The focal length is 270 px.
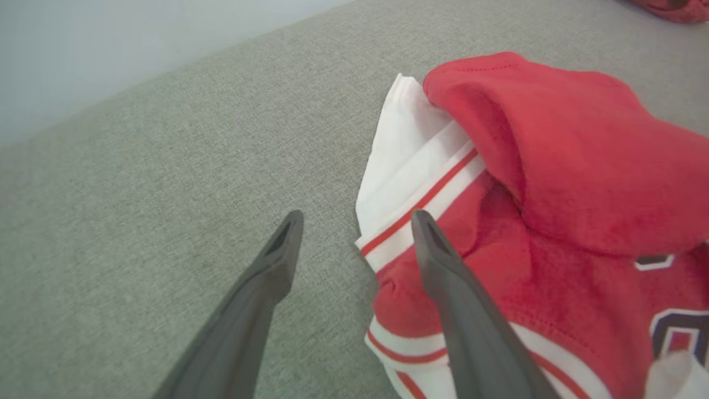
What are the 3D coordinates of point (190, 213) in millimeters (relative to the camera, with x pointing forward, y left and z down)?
(140, 88, 1)

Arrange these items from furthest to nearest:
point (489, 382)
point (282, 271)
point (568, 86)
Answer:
point (568, 86), point (282, 271), point (489, 382)

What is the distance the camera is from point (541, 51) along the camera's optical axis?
24.6cm

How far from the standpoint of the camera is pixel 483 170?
0.128 metres

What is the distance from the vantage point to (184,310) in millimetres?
118

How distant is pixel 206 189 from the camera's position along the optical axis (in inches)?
5.83

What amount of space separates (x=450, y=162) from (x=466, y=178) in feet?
0.041

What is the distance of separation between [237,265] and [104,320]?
0.060 meters

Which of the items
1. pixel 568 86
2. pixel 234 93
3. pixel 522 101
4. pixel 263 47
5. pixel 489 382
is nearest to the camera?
pixel 489 382

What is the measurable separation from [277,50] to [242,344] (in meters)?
0.232

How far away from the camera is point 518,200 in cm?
11.7

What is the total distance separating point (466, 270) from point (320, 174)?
0.102m

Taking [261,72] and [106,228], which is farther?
[261,72]

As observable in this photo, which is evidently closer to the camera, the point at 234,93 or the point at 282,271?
the point at 282,271

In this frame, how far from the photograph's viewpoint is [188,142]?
0.164m

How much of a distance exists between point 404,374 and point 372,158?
111 millimetres

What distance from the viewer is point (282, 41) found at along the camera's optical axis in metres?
0.229

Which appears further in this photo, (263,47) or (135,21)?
(135,21)

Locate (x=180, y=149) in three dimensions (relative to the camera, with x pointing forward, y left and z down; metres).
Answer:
(0.161, 0.107, -0.037)

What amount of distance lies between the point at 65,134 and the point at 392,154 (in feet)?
0.698

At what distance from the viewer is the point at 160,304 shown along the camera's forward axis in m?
0.118

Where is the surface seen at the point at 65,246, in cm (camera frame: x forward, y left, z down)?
(12.8, 14.6, 1.8)

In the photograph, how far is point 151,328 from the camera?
0.113 meters
